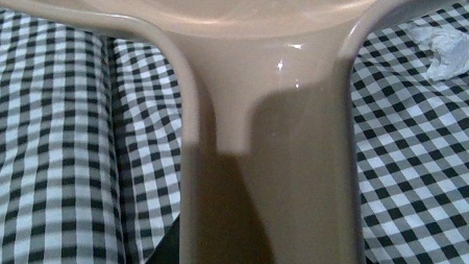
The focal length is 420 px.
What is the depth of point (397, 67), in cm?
45.0
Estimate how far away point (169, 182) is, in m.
0.39
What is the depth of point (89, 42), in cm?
47.0
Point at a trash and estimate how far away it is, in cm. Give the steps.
Position in the image: (455, 48)
Endpoints: (437, 27), (459, 75)
Span in the image = √((459 - 437)² + (75 - 27)²) = 53 px
True span ≈ 5.4 cm
Distance = focal length × true span / span in the image = 420 × 5.4 / 53 = 42.8 cm
